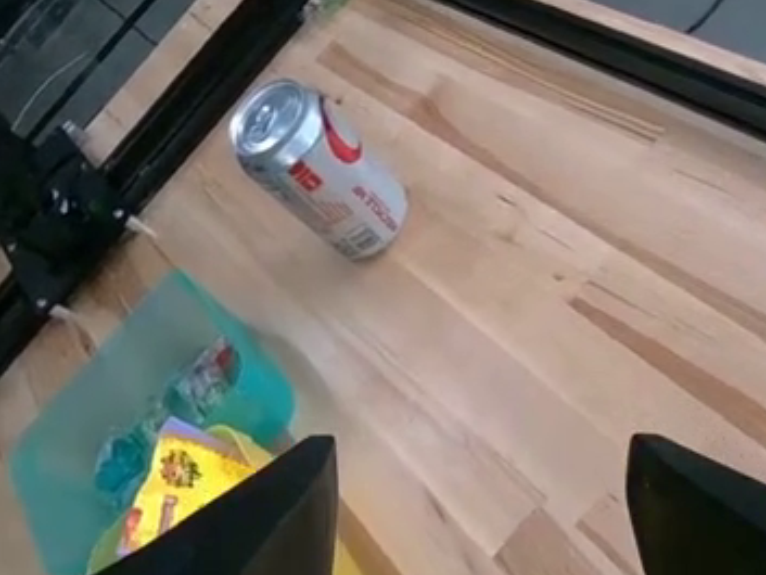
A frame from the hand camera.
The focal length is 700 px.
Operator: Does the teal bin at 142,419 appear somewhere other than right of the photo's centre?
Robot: yes
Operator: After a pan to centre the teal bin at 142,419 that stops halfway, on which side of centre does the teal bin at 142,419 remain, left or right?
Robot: left
